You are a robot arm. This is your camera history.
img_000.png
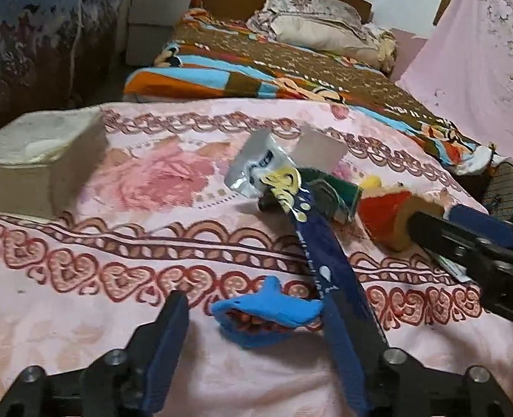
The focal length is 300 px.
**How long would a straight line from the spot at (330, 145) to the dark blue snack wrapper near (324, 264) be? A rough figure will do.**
They're about 13 cm apart.

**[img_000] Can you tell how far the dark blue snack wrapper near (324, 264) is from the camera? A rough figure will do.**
The camera is 13 cm from the dark blue snack wrapper near (324, 264).

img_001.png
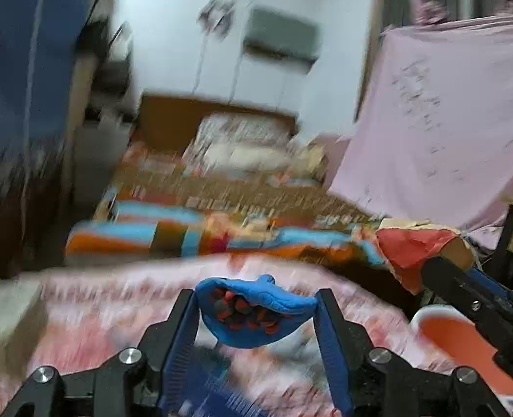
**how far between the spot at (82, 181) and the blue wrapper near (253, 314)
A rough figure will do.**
It comes to 222 cm.

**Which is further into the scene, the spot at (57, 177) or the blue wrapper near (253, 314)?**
The more distant is the spot at (57, 177).

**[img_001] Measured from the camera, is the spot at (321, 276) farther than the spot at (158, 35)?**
no

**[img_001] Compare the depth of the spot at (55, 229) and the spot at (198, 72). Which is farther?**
The more distant is the spot at (198, 72).

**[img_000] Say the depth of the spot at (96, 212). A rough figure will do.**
17 cm.

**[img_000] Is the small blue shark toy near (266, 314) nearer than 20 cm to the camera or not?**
yes

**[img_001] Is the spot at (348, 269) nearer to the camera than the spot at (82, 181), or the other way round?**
The spot at (348, 269) is the nearer one.

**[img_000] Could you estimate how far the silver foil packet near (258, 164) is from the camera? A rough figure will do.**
Around 18 cm.

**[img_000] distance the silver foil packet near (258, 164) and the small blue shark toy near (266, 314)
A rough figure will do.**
Straight line: 10 cm.

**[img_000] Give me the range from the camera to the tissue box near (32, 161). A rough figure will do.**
Roughly 14 cm.

